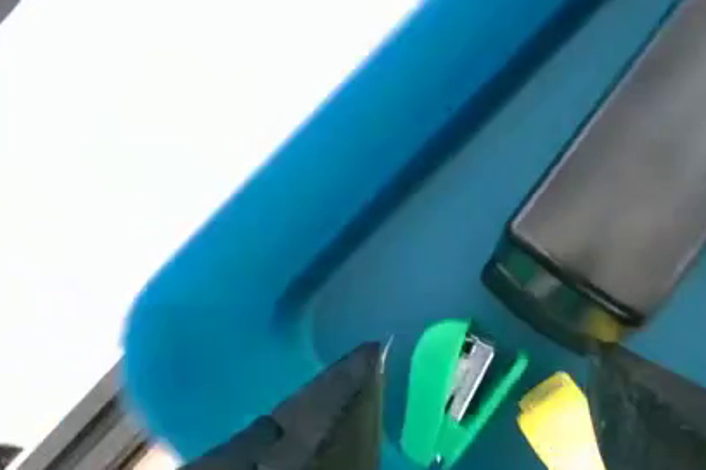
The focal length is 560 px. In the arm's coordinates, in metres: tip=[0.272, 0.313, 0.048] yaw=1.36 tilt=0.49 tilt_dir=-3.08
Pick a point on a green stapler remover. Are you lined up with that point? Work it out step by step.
Green stapler remover: at (450, 398)
Going straight down, the gripper lands at: (486, 353)
Gap right in the picture: about -0.009 m
Gap up in the picture: about -0.010 m
Picture right, in the arm's axes = (cos(yaw), sin(yaw)) = (cos(1.36), sin(1.36)) = (0.209, 0.978)
Picture up, in the arm's axes = (-sin(yaw), cos(yaw)) = (-0.978, 0.209)
Move = gap right * picture right + gap up * picture up = -0.009 * (0.209, 0.978) + (-0.010) * (-0.978, 0.209) = (0.008, -0.011) m
Goal = tip + move = (0.272, 0.313) + (0.008, -0.011) = (0.280, 0.302) m
Length of the move = sqrt(0.008^2 + (-0.011)^2) = 0.014 m
Lined up (within 0.02 m)? 0.014 < 0.02, so yes
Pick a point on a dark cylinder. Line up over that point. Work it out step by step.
Dark cylinder: at (684, 151)
Going straight down, the gripper lands at: (486, 353)
Gap right in the picture: about 0.033 m
Gap up in the picture: about 0.035 m
Picture right, in the arm's axes = (cos(yaw), sin(yaw)) = (cos(1.36), sin(1.36)) = (0.209, 0.978)
Picture up, in the arm's axes = (-sin(yaw), cos(yaw)) = (-0.978, 0.209)
Move = gap right * picture right + gap up * picture up = 0.033 * (0.209, 0.978) + 0.035 * (-0.978, 0.209) = (-0.027, 0.040) m
Goal = tip + move = (0.272, 0.313) + (-0.027, 0.040) = (0.245, 0.353) m
Length of the move = sqrt((-0.027)^2 + 0.040^2) = 0.048 m
Already lined up (within 0.02 m)? 0.048 >= 0.02, so no
